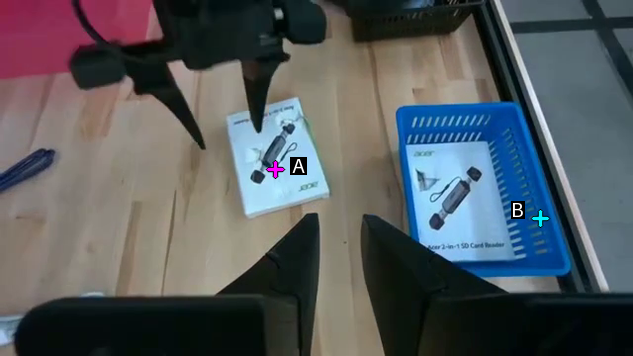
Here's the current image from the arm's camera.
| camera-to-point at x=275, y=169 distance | 323 millimetres |
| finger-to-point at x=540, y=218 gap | 232 millimetres |
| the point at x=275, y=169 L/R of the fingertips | Left |
